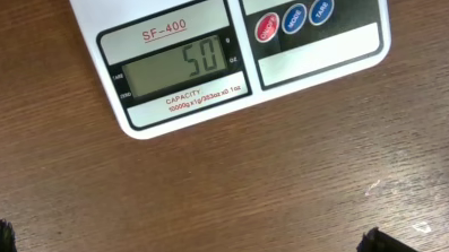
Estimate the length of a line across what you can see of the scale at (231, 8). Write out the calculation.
True span ≈ 15.8 cm
Opposite edges: (80, 26), (389, 26)
Span in pixels = 389 - 80 = 309 px
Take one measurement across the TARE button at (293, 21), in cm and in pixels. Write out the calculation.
True span ≈ 1.5 cm
Opposite edges: (292, 33), (296, 3)
Span in pixels = √((296 - 292)² + (33 - 3)²) = 30 px
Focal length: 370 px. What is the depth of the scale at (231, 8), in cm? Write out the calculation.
Distance = focal length × true span / span in pixels = 370 × 15.8 / 309 = 18.9 cm
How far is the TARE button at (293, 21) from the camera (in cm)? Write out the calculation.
Distance = focal length × true span / span in pixels = 370 × 1.5 / 30 = 18.5 cm
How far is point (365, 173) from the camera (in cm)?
22.6
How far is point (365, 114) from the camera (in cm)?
21.8
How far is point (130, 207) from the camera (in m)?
0.226
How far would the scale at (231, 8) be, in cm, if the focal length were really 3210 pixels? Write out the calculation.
Distance = focal length × true span / span in pixels = 3210 × 15.8 / 309 = 164.1 cm
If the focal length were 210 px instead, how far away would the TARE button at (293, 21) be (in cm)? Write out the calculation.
Distance = focal length × true span / span in pixels = 210 × 1.5 / 30 = 10.5 cm
